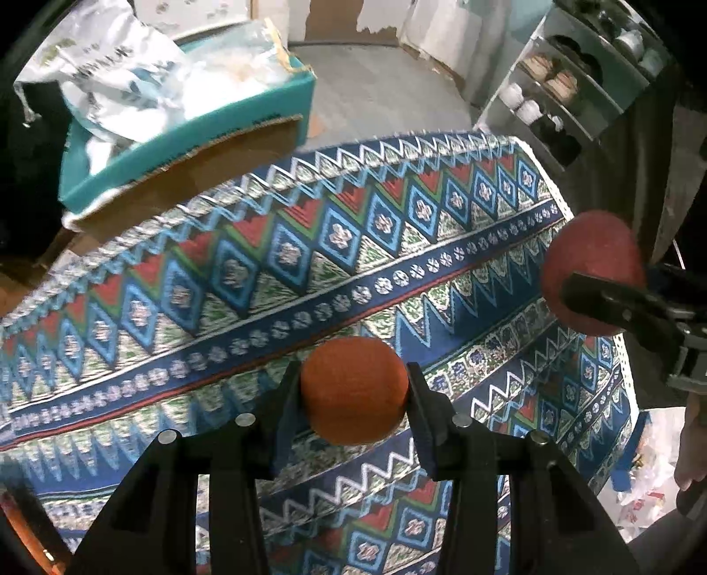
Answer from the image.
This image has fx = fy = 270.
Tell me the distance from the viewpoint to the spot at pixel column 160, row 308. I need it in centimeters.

13.6

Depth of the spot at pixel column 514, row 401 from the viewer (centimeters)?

17.4

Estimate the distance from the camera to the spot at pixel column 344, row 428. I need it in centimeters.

9.0

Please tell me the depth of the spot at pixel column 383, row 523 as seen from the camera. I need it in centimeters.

13.4

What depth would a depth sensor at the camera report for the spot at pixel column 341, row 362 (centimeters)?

9.6

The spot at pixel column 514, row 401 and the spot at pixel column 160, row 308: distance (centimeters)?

25.9

